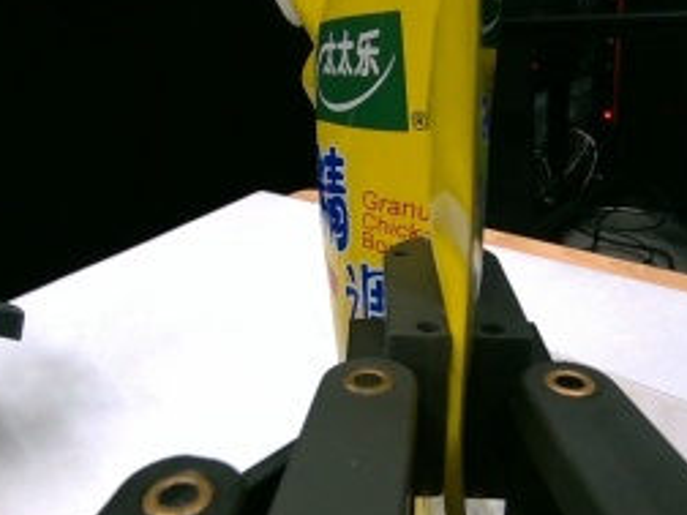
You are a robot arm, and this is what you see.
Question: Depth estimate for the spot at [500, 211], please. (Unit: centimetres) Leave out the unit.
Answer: 164.8

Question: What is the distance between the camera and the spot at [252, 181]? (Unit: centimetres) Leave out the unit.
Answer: 135.1

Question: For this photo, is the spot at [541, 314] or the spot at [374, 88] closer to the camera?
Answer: spot at [374, 88]

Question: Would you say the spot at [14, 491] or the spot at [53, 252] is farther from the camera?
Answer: spot at [53, 252]

